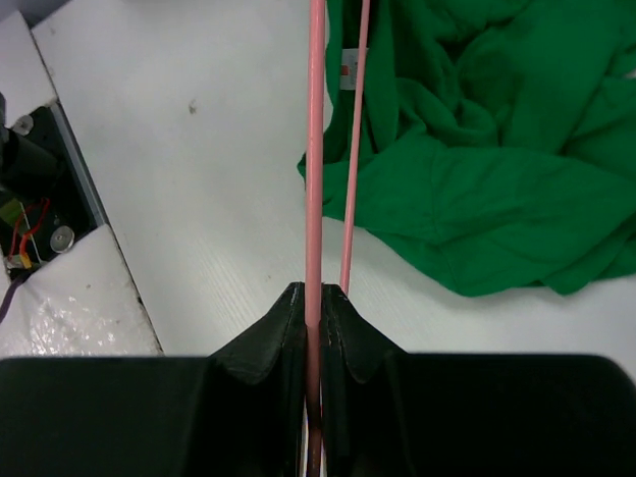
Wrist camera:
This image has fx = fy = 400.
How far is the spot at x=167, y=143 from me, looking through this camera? About 43.4cm.
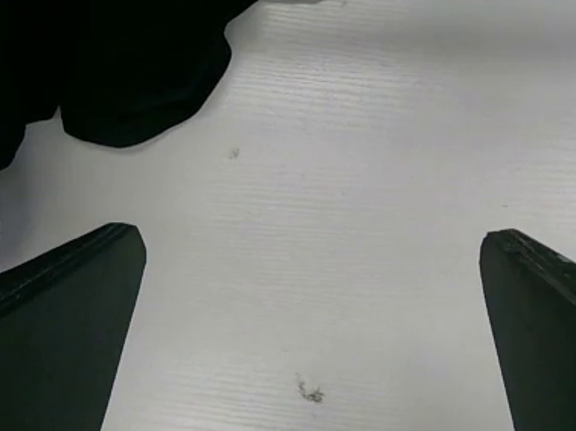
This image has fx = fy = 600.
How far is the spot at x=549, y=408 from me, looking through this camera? About 10.5cm.
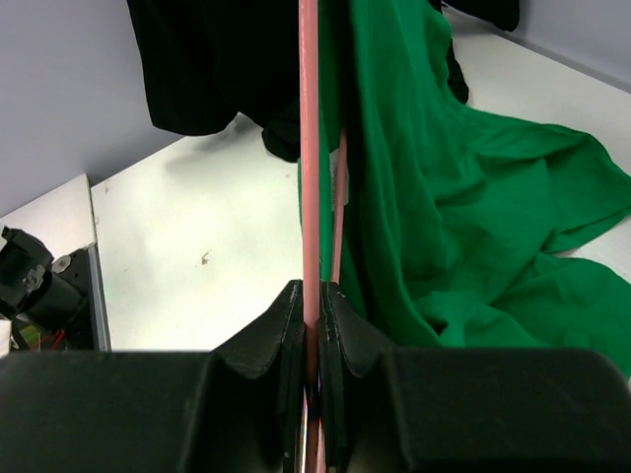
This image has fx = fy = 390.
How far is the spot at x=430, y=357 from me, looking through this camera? About 3.3cm.
